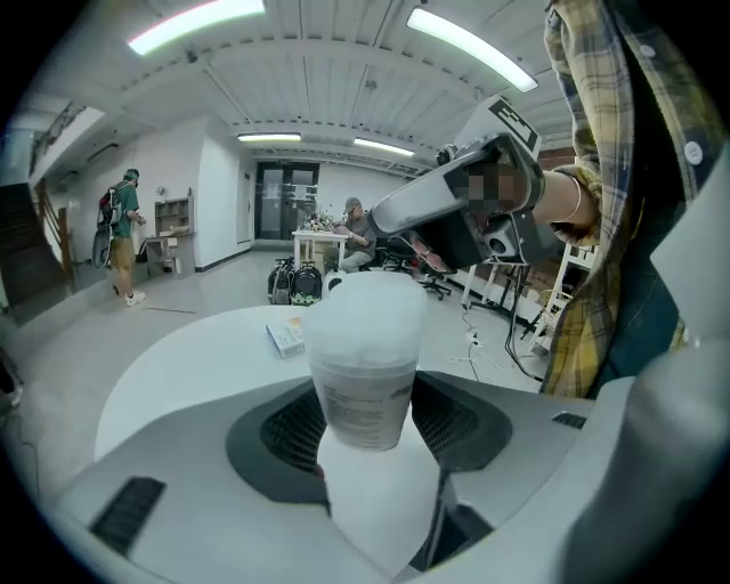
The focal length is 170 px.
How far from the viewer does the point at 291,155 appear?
11.420 feet

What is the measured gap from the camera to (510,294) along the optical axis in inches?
84.04

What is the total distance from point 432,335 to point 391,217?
1654mm

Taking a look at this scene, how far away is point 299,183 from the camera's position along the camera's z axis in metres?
4.107

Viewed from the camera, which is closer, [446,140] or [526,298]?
[526,298]

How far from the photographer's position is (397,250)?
3.611m

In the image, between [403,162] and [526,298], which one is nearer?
[526,298]

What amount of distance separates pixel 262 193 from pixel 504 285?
5.934 m

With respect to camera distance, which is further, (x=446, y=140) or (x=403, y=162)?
(x=403, y=162)

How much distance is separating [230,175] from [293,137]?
157.7 centimetres

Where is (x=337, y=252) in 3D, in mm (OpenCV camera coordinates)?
(-387, -496, 2206)

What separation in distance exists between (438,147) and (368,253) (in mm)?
3117

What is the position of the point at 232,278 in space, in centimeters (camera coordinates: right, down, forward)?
(-203.2, -17.6, 222.2)

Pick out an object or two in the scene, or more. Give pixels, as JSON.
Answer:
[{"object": "container", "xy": [362, 366]}]

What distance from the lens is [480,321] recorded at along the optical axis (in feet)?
6.330

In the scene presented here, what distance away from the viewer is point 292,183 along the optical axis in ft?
13.354

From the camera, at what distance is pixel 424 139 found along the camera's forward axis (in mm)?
2578

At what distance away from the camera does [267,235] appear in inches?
174.73
